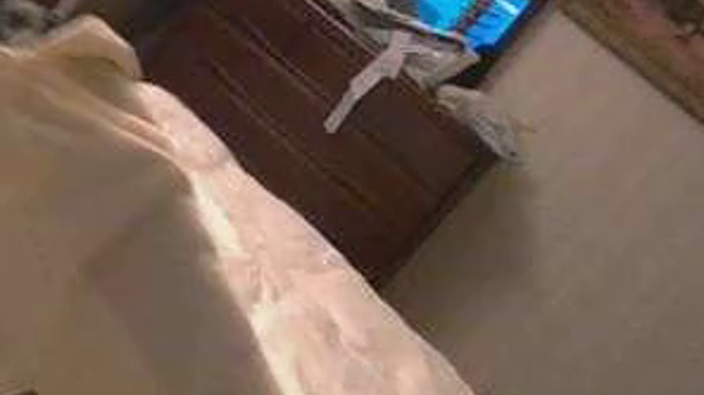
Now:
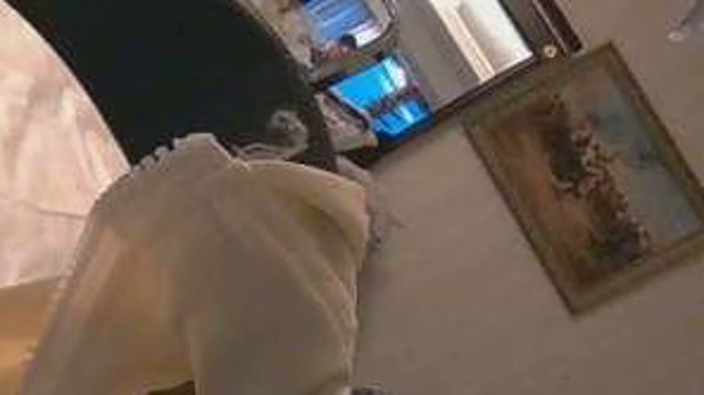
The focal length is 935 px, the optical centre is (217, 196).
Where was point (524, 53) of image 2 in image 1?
out of view
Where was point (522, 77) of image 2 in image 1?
out of view
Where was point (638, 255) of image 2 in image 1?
out of view
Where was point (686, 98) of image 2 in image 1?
out of view
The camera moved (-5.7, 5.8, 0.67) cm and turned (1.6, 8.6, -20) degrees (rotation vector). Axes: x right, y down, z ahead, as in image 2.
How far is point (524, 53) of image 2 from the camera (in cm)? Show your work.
Match in image 1: out of view, so can't triangulate
Estimated depth ≈ 346.0 cm
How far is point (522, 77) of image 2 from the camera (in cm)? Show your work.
Match in image 1: out of view, so can't triangulate
Estimated depth ≈ 349.2 cm
